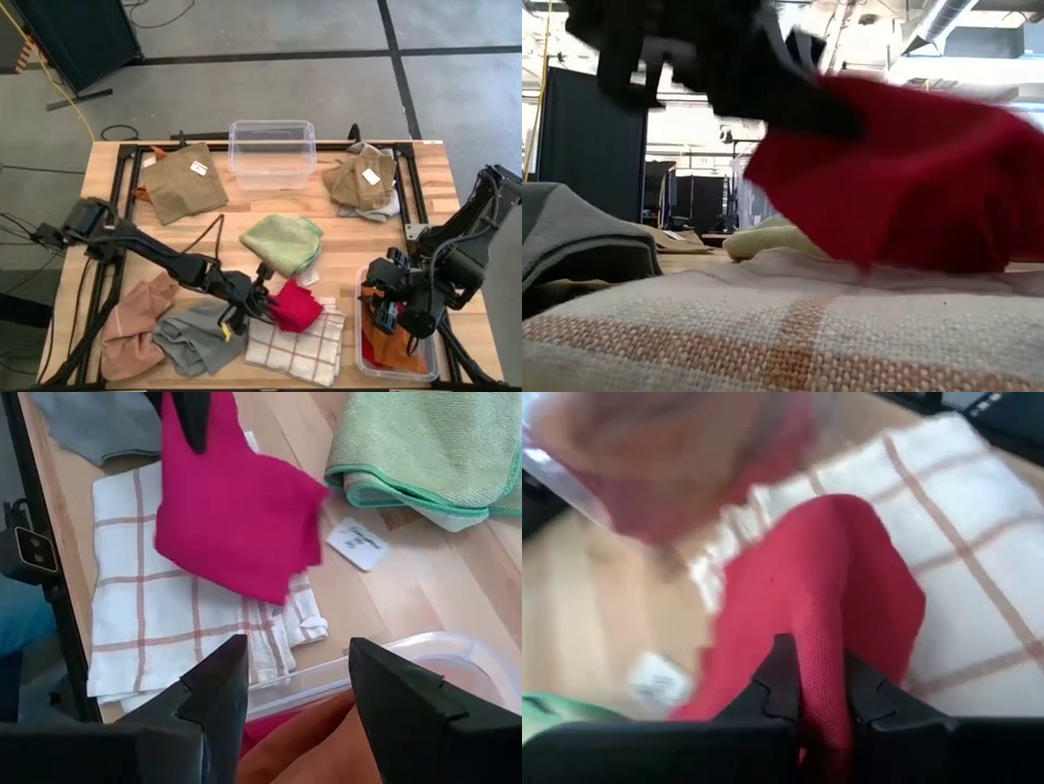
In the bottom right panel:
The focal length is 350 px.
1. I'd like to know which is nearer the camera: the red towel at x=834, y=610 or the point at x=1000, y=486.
The red towel at x=834, y=610 sits closer.
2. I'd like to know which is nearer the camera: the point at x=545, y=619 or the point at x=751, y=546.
The point at x=751, y=546 sits closer.
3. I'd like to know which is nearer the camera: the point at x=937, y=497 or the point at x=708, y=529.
The point at x=937, y=497 sits closer.
